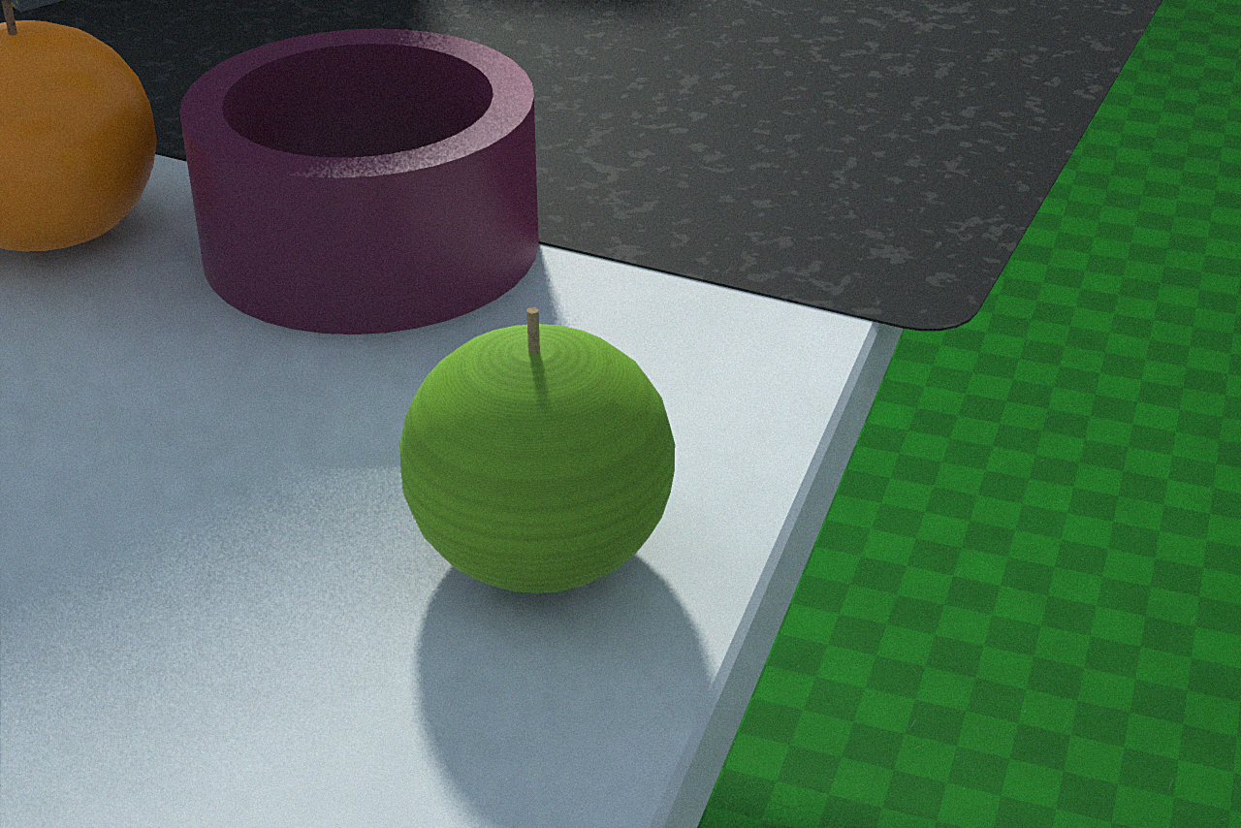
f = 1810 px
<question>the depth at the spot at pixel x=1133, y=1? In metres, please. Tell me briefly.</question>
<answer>I'd estimate 0.70 m.</answer>
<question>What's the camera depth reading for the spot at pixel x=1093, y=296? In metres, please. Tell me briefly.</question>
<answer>About 2.11 m from the camera.</answer>
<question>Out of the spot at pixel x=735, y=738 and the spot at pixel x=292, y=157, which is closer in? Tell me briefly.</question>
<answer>It looks like the spot at pixel x=292, y=157 is nearer.</answer>
